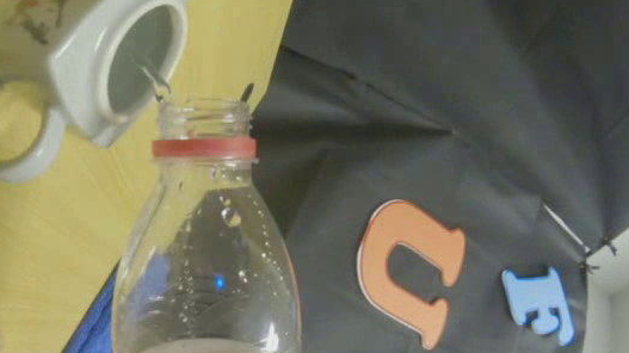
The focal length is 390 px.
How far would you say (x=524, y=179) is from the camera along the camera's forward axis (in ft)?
3.530

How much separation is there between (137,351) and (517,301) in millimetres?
1088

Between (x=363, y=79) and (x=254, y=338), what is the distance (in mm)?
980

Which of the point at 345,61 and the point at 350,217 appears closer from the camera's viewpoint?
the point at 350,217

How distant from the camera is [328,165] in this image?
81.3 centimetres

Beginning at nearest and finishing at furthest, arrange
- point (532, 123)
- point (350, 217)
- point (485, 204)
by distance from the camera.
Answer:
point (350, 217) → point (532, 123) → point (485, 204)

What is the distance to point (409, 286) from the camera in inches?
30.07

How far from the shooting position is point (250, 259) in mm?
100

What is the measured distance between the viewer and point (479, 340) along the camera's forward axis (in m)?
0.797

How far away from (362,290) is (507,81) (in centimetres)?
66.0

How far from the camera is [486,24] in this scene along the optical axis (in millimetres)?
813

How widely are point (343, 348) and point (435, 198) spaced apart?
468 millimetres

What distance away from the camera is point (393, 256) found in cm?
77.7

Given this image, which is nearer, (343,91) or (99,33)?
(99,33)

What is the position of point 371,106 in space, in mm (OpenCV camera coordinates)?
(160, -211, 1009)

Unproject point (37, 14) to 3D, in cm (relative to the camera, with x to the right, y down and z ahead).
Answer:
(-6.2, -4.8, 6.7)

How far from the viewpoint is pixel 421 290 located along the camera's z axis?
2.547 feet

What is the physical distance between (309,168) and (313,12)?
43.8 cm

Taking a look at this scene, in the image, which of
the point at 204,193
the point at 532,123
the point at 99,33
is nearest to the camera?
the point at 99,33

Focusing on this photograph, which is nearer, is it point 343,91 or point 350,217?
point 350,217

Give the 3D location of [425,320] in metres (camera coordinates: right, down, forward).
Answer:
(0.255, 0.334, 0.748)

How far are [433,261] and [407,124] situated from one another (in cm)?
42.2

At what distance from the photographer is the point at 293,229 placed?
70.1cm
